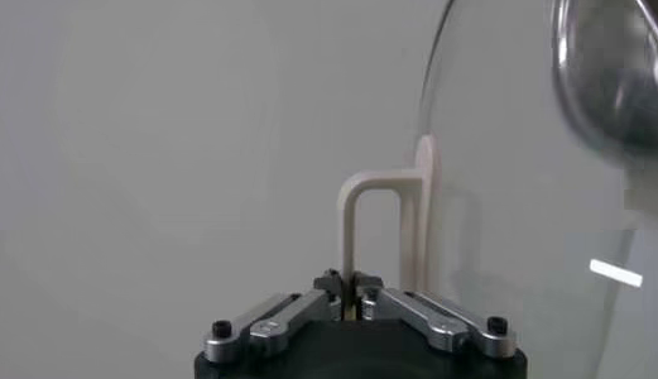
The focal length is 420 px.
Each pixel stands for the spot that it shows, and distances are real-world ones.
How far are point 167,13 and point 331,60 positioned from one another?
22.3 centimetres

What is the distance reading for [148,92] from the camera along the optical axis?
0.550 metres

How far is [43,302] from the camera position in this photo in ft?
1.991

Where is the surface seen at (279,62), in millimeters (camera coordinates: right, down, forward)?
(-63, -161, 523)

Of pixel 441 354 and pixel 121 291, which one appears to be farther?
pixel 121 291

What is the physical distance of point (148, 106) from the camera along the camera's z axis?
1.810ft

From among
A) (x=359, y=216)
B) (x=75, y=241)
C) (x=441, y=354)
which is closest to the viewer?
(x=441, y=354)

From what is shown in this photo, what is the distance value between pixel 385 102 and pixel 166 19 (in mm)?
305

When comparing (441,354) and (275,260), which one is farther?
(275,260)

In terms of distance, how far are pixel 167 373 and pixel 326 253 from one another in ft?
0.998

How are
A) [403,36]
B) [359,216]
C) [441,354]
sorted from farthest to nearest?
[359,216], [403,36], [441,354]

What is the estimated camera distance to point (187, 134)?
0.551 meters

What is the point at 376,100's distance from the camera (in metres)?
0.521

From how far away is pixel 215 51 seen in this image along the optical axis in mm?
530

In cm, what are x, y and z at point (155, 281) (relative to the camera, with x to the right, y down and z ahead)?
(-24.6, 13.0, 58.7)

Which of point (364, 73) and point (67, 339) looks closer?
point (364, 73)

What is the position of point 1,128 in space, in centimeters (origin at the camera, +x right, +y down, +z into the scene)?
(-46.0, -8.6, 57.1)

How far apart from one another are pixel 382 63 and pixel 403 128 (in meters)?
0.084

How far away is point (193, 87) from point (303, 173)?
0.184 m

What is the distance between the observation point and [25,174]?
1.911ft

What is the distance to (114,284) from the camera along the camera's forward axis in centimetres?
59.3

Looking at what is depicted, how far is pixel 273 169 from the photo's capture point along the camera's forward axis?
1.792 feet

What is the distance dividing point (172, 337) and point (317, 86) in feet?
1.355
